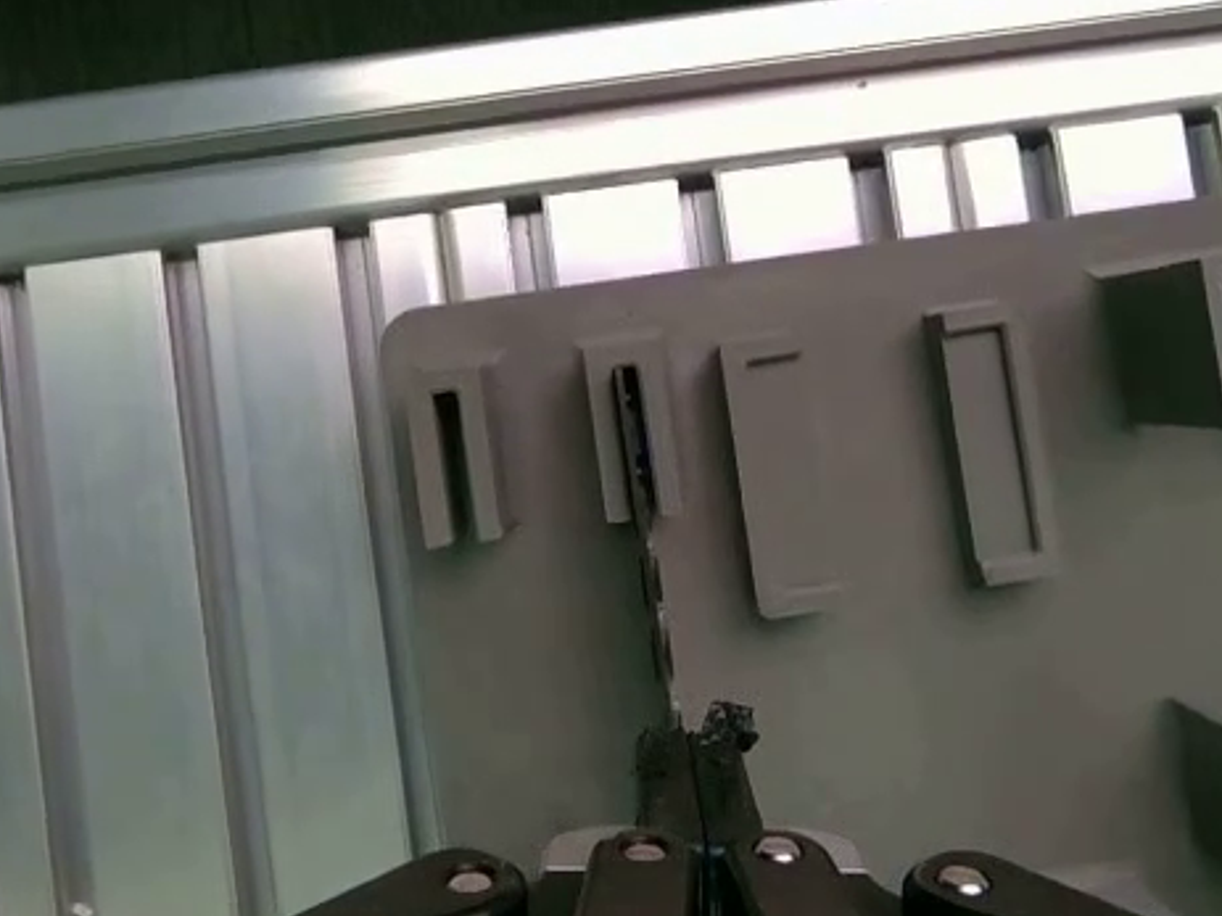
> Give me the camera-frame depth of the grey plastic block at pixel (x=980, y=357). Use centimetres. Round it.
22 cm
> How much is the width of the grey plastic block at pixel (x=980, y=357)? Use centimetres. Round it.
2 cm
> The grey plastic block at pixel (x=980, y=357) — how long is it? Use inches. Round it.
2 in
